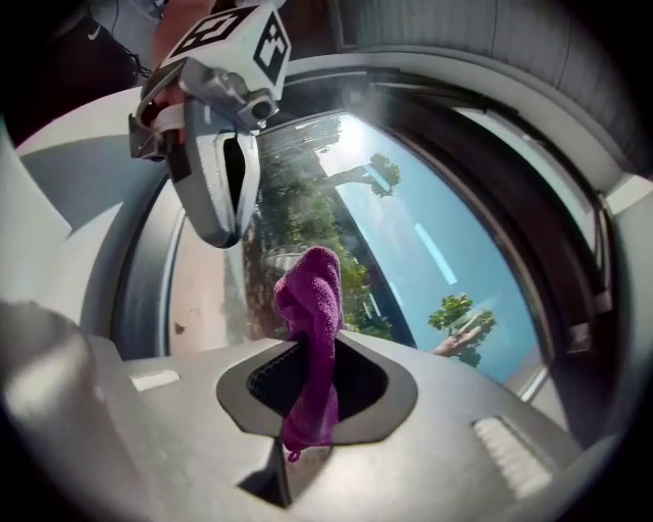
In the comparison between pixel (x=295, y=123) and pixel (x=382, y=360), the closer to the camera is pixel (x=382, y=360).
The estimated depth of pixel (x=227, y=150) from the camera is 103 mm.
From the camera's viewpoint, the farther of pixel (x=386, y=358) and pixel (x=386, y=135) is pixel (x=386, y=135).
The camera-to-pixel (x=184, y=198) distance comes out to 81 mm.
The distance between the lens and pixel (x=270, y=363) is 64 mm.
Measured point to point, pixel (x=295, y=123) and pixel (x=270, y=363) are 652 mm apart.
